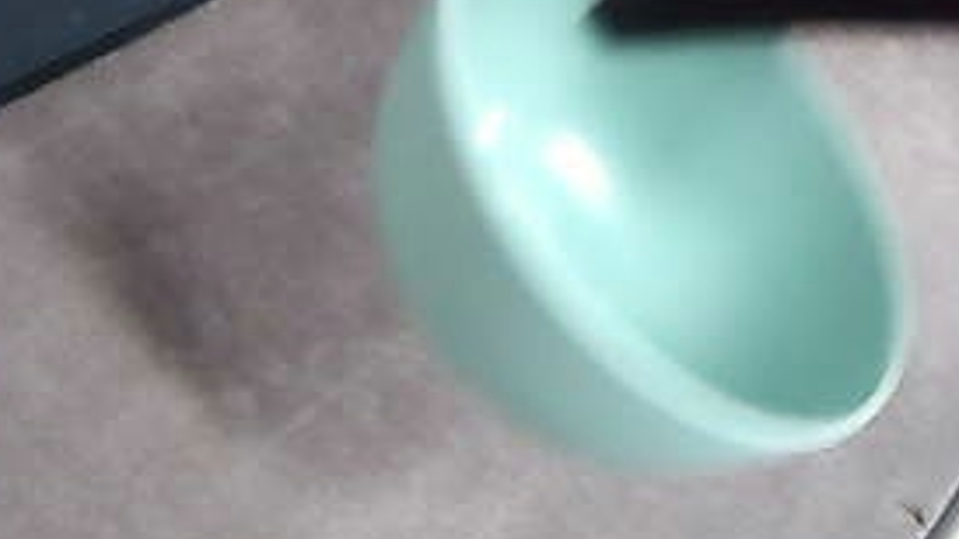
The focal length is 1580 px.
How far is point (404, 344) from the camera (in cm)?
42.4
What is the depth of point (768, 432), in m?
0.305
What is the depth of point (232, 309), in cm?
40.4
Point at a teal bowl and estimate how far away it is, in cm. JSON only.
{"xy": [635, 232], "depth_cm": 38.8}
